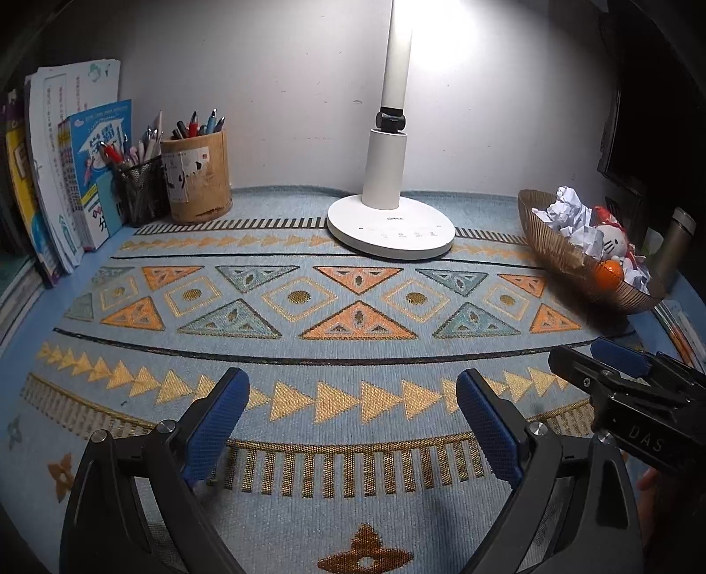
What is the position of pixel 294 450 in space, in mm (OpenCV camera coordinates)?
(-30, 84, 128)

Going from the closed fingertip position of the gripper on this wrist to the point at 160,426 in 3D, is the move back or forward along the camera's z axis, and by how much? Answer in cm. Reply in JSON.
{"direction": "back", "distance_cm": 6.6}

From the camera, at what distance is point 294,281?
0.239 metres

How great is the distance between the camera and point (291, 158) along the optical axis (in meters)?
0.362

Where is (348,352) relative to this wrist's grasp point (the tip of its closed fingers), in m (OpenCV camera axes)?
(-0.001, 0.005, 0.054)

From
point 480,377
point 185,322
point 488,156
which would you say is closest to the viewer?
point 480,377

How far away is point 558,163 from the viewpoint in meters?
0.350

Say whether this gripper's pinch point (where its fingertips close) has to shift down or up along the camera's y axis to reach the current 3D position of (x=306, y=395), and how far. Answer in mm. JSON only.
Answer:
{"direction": "down", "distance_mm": 27}

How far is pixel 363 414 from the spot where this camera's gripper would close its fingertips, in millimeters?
41

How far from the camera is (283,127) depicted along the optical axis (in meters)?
0.331

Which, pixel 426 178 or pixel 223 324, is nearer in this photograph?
pixel 223 324

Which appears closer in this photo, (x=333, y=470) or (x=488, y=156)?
(x=333, y=470)

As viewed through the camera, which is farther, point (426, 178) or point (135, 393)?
point (426, 178)

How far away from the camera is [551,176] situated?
1.208ft

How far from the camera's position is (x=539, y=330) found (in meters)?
0.210

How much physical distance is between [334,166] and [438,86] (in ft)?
0.670

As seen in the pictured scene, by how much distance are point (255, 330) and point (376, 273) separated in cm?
12.4

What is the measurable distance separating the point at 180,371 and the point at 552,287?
1.275 feet

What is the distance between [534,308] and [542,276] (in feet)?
0.273

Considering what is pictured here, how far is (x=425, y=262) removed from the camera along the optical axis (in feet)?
0.916

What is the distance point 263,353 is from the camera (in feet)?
0.583

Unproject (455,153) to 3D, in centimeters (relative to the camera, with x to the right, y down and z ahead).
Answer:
(16.4, -22.0, 35.9)

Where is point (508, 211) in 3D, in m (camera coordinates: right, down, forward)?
(0.279, -0.146, 0.404)

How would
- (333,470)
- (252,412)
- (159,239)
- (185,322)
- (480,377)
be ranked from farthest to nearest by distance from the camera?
(159,239) > (185,322) > (252,412) > (333,470) > (480,377)

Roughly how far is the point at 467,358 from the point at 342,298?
112mm

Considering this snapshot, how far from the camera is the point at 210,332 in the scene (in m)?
0.186

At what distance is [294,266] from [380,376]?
14.0cm
